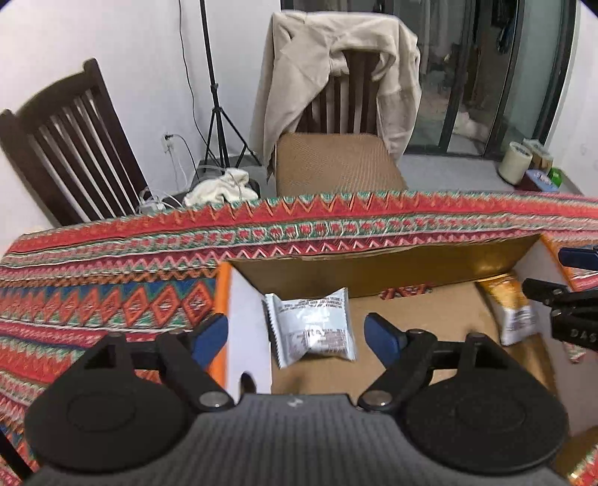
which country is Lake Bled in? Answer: Lake Bled is in Slovenia.
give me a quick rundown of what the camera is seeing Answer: A black gripper with two jaws is over a table with a red patterned cloth, facing an open box that holds a couple of small wrapped packets. Behind the table are two dark wooden chairs, a black tripod stand against a white wall and a glass door. Another black device pokes in from the right edge.
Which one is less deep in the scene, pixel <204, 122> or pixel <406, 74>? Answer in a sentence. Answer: Pixel <406, 74> is closer.
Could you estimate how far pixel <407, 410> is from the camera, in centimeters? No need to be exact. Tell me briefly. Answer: About 5 cm.
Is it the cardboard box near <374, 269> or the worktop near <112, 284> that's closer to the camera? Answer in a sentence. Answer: The cardboard box is in front.
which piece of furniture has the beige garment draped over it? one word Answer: Chair
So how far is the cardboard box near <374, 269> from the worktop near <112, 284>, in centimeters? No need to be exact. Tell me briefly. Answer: ~28 cm
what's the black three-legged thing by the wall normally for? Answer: It's a stand for holding something like a camera or light steady.
